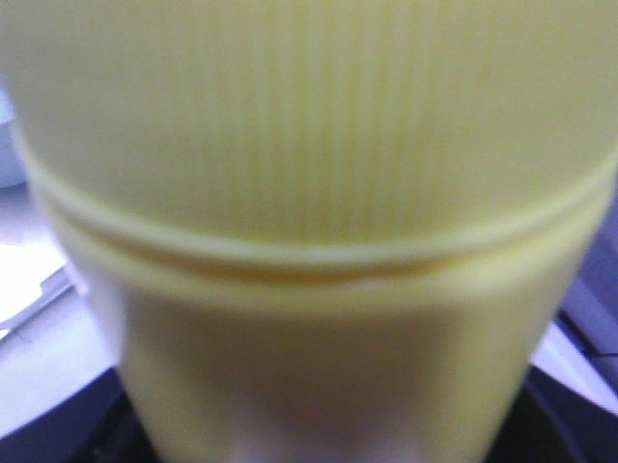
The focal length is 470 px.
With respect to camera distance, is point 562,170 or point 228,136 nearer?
point 228,136

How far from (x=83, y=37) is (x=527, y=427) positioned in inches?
3.07

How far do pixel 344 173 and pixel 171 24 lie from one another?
28 mm

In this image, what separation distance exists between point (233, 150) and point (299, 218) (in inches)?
0.48

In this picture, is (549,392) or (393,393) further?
(393,393)

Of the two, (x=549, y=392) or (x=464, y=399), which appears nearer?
(x=549, y=392)

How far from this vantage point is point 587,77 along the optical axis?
2.92 inches

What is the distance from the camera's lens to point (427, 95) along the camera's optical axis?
0.202 feet

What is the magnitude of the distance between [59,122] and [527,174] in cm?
7.5

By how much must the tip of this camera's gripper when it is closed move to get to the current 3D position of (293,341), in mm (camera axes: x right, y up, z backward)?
(-4, 18, 64)

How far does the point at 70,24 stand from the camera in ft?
0.20

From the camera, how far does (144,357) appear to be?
0.06 meters

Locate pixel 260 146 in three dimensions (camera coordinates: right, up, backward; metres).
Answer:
(-0.006, 0.009, -0.060)

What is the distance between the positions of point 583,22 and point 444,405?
0.197 feet

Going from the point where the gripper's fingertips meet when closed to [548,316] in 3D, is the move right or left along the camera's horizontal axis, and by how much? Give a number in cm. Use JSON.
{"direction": "right", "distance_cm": 4.8}

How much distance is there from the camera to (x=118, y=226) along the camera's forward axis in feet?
0.22

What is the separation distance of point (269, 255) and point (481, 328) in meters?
0.03

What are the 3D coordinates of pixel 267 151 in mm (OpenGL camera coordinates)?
(-5, 9, -60)

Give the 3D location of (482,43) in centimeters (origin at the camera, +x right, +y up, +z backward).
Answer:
(2.3, 2.3, -6.2)

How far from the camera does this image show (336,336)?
0.175 ft

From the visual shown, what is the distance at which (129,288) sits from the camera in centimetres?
6.0

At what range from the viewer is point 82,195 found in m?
0.07

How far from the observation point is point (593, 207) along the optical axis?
0.333ft

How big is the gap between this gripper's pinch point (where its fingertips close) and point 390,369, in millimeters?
46
